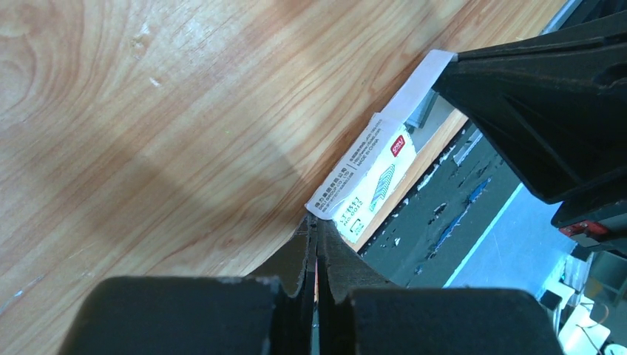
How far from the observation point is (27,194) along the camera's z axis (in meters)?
0.09

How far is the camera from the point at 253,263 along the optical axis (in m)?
0.14

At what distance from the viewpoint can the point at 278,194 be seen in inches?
5.40

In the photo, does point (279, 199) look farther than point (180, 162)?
Yes

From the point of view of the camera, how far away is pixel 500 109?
0.14 metres

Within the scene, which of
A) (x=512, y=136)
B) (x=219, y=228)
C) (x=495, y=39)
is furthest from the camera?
(x=495, y=39)

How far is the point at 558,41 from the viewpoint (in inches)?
4.56

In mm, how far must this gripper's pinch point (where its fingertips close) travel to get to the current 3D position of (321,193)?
13

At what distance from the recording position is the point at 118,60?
0.09 metres

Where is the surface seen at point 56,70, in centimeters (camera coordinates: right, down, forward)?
(-6.7, -2.8, 8.0)

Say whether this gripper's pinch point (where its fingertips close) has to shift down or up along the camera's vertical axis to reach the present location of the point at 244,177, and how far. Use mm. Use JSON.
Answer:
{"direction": "up", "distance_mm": 19}

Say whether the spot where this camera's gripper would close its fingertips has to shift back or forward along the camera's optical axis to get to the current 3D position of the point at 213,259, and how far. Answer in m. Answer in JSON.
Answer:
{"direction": "back", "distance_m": 0.020}

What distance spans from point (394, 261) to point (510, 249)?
21.1 centimetres

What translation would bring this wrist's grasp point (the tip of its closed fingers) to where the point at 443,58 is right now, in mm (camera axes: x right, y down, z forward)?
(60, -75, 1)

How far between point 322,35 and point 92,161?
89 millimetres

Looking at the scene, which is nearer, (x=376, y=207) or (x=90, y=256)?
(x=90, y=256)

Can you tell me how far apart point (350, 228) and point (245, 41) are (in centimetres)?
8.7

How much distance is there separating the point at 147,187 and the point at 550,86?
0.14 metres

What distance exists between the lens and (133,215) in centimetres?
10.4

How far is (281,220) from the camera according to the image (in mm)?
143

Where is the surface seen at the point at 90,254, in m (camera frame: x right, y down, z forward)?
(-0.073, 0.024, 0.101)

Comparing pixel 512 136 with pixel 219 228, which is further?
pixel 512 136

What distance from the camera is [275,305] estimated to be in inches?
1.29

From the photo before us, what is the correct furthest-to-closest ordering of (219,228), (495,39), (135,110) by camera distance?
(495,39) > (219,228) > (135,110)

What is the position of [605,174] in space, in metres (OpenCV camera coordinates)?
(0.099, -0.002, 0.110)

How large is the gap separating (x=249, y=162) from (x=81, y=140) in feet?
0.17
